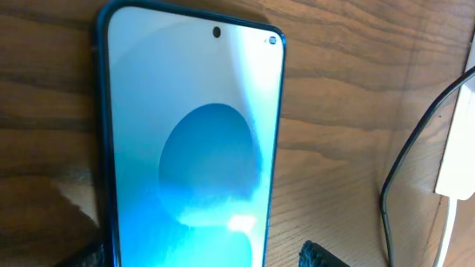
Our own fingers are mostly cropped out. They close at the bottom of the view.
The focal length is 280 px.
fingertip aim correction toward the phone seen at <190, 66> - Left: 0.4 centimeters, up: 5.9 centimeters.
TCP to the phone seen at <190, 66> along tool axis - 1.9 centimeters.
